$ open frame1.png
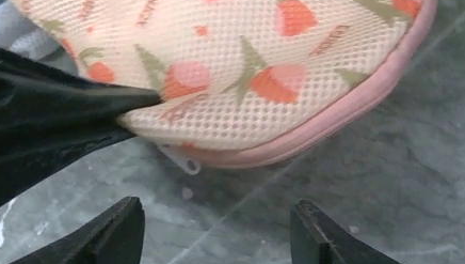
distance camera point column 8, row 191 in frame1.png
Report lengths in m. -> 0.150 m.
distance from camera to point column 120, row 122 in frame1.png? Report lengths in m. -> 0.186 m.
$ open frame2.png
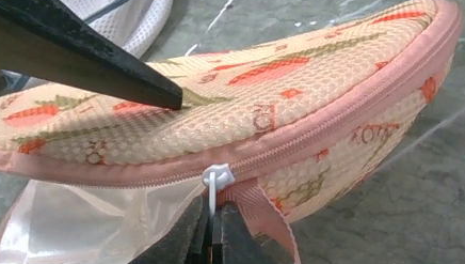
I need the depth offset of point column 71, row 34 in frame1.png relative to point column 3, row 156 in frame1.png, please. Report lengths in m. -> 0.106 m.
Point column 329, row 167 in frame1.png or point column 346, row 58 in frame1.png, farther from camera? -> Point column 329, row 167 in frame1.png.
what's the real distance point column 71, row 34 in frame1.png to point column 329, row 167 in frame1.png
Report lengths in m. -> 0.156 m.
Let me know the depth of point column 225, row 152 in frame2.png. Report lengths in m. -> 0.139 m.
